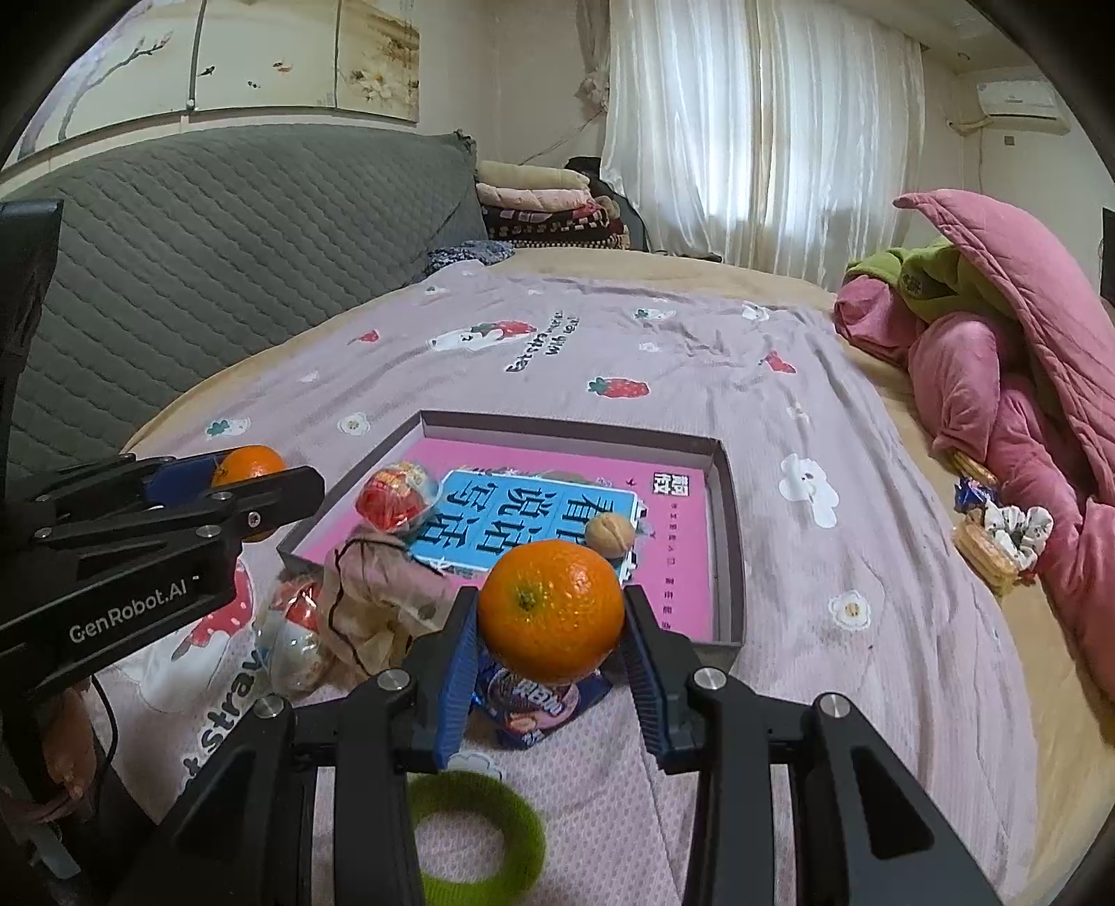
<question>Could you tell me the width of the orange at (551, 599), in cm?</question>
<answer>3.7 cm.</answer>
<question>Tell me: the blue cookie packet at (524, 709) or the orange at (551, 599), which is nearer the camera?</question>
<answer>The orange.</answer>
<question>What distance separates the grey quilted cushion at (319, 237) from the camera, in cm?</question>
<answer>82.2 cm.</answer>
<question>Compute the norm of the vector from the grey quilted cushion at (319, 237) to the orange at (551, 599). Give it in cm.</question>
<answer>114.0 cm.</answer>
